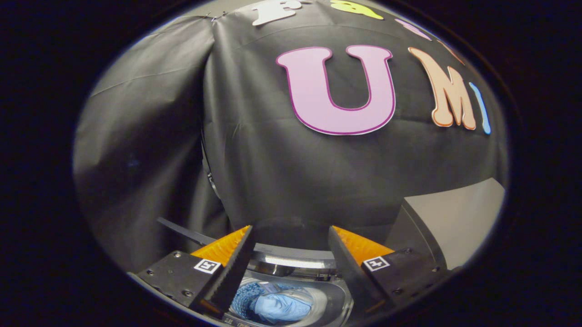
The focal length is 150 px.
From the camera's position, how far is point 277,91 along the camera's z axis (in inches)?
10.45

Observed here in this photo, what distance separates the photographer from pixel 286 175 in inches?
12.50

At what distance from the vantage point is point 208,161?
0.329 meters

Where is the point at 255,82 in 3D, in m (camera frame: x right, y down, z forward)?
(-0.087, -0.220, 0.267)

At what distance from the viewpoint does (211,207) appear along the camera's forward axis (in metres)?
0.353

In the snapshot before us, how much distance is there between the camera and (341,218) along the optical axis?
12.27 inches

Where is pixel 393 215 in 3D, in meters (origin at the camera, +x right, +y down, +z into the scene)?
(0.228, 0.122, 0.278)

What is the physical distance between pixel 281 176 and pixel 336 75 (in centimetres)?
26.8

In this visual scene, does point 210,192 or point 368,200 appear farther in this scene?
point 210,192

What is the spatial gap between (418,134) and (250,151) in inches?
14.27

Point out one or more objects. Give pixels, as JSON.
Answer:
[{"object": "washing machine", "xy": [291, 263]}, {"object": "light blue garment", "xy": [278, 307]}, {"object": "dark strip", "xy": [182, 232]}]

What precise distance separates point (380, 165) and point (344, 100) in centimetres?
16.0

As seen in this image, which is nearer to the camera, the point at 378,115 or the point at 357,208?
the point at 378,115

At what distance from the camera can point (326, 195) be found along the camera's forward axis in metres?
0.309

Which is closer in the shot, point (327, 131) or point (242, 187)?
point (327, 131)

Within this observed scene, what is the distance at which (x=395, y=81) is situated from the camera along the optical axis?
0.197 meters

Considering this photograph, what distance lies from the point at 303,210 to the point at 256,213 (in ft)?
0.410

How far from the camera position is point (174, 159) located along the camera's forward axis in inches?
11.54
